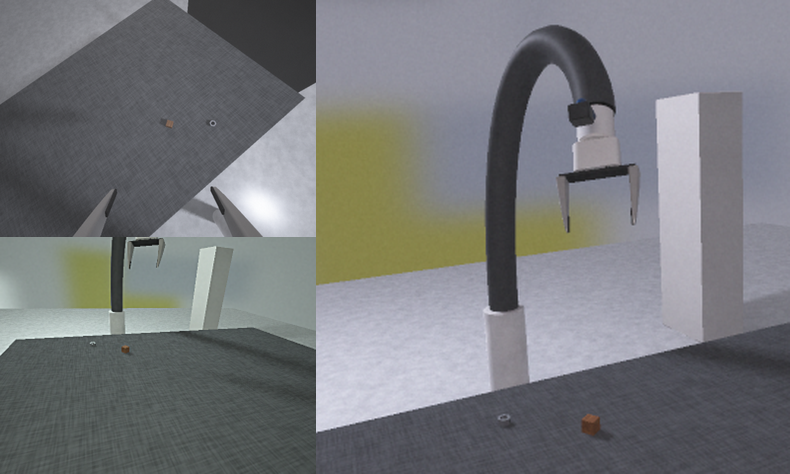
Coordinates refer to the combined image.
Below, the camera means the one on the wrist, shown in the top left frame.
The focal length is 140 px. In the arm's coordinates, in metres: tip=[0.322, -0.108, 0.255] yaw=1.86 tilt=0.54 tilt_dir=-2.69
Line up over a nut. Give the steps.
Nut: at (213, 121)
Spot straight below the gripper: (171, 171)
Offset right in the image ≈ 0.125 m
Offset up in the image ≈ 0.128 m
Image right, in the arm's axes = (cos(yaw), sin(yaw)) = (cos(1.86), sin(1.86)) = (-0.285, 0.958)
Image up, in the arm's axes = (-sin(yaw), cos(yaw)) = (-0.958, -0.285)
Move = offset right × image right + offset up × image up = 0.125 × (-0.285, 0.958) + 0.128 × (-0.958, -0.285) = (-0.158, 0.083) m
Goal = tip + move = (0.322, -0.108) + (-0.158, 0.083) = (0.164, -0.025) m
Distance to move = √((-0.158)² + 0.083²) = 0.178 m
Lined up before the move (within 0.02 m)? 0.178 ≥ 0.02, so no
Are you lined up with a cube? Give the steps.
Cube: at (169, 124)
Spot straight below the gripper: (171, 171)
Offset right in the image ≈ 0.002 m
Offset up in the image ≈ 0.126 m
Image right, in the arm's axes = (cos(yaw), sin(yaw)) = (cos(1.86), sin(1.86)) = (-0.285, 0.958)
Image up, in the arm's axes = (-sin(yaw), cos(yaw)) = (-0.958, -0.285)
Move = offset right × image right + offset up × image up = 0.002 × (-0.285, 0.958) + 0.126 × (-0.958, -0.285) = (-0.121, -0.034) m
Goal = tip + move = (0.322, -0.108) + (-0.121, -0.034) = (0.201, -0.142) m
Distance to move = √((-0.121)² + (-0.034)²) = 0.126 m
Lined up (within 0.02 m)? 0.126 ≥ 0.02, so no
